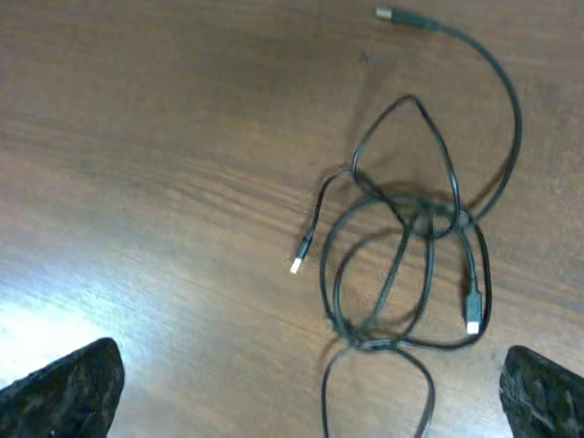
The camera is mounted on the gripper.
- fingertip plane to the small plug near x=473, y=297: 16.6 cm
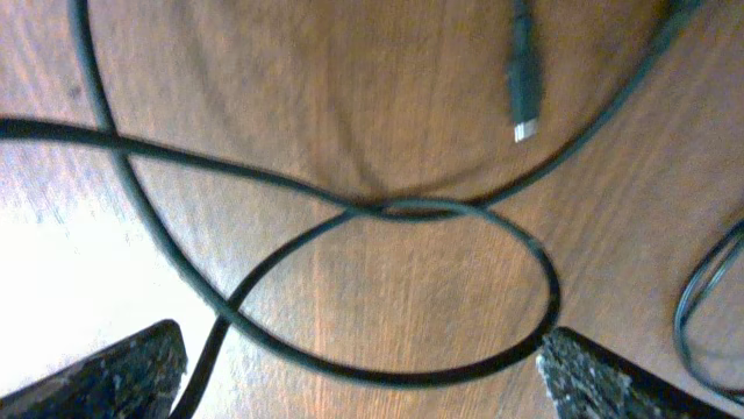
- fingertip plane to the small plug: 7.4 cm
